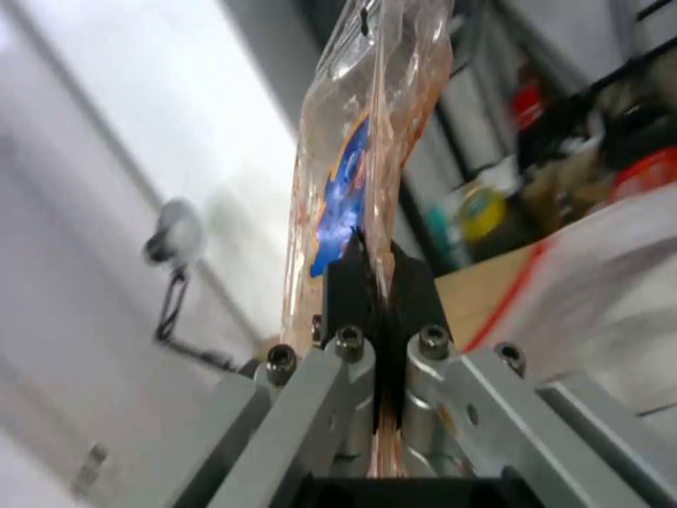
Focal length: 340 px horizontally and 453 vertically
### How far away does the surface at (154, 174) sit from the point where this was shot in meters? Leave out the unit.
1.004

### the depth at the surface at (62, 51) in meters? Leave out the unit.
0.899

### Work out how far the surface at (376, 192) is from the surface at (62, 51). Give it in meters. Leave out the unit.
1.142

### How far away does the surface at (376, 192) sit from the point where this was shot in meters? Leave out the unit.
0.123

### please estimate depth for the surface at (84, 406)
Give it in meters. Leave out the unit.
1.030

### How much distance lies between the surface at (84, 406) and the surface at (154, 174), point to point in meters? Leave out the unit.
0.570

